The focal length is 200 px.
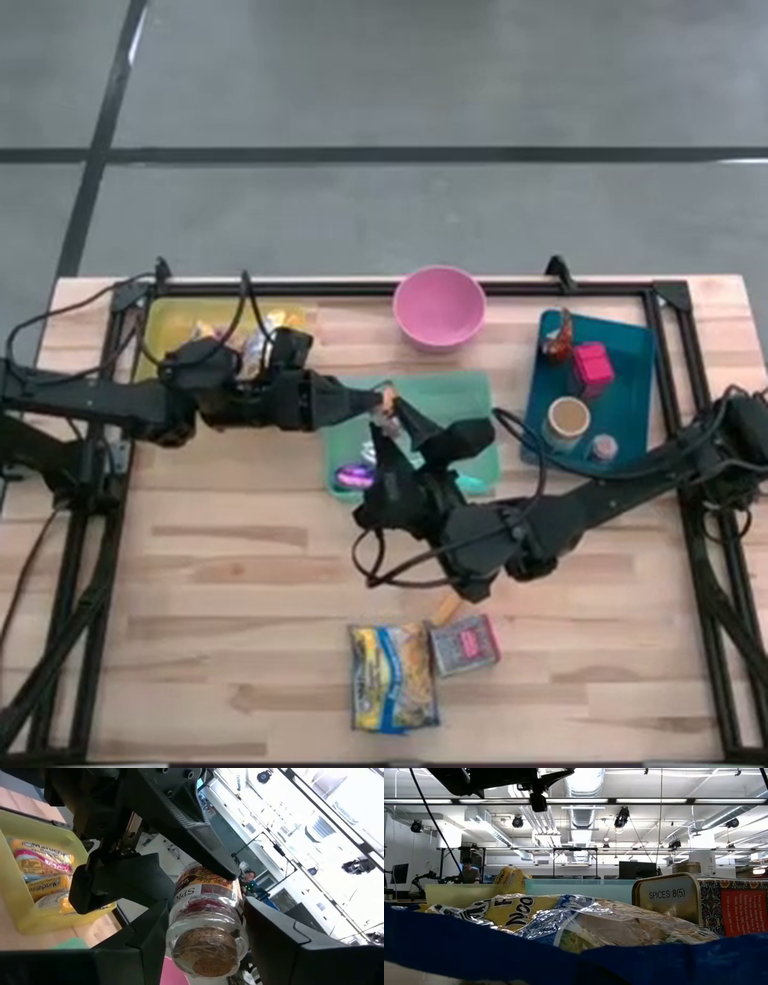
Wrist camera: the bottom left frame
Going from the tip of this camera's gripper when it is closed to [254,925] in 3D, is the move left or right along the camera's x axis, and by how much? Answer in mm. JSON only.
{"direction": "right", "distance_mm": 18}

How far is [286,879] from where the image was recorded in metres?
4.258

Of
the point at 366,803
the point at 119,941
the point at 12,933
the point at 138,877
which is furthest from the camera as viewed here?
the point at 366,803

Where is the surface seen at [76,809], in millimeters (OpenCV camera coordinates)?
(-75, -44, 128)

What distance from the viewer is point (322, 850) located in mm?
3918

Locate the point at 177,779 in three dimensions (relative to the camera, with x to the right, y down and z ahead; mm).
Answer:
(-8, -55, 112)

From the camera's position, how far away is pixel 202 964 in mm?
88

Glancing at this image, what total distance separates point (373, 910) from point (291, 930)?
185.53 inches

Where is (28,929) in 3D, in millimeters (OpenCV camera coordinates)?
(-271, 89, 324)

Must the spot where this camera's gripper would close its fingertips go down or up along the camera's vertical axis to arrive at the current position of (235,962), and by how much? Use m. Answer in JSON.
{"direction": "down", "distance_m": 0.020}

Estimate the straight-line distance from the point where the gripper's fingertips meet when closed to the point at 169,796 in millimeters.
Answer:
67

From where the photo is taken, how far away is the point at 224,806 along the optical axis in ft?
15.302

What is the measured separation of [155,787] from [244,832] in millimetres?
4707

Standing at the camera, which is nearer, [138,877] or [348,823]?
[138,877]

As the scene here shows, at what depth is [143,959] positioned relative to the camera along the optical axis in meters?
0.062

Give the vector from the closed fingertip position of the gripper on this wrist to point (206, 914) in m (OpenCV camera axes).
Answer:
(-0.004, -0.002, -0.023)

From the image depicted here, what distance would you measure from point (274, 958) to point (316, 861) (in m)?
4.702

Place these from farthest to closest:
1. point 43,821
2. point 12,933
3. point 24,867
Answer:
point 43,821
point 24,867
point 12,933

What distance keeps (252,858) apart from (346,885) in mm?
1882

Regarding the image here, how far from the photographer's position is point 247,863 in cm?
448.9

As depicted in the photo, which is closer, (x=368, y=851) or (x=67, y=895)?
(x=67, y=895)

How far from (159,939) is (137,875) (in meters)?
0.070

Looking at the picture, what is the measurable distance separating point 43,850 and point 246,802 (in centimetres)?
464.9

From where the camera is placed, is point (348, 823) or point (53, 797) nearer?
point (53, 797)

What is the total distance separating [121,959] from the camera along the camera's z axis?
0.047 m

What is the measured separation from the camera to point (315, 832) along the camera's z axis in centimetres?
384.0

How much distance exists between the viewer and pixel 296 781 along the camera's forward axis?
9.939ft
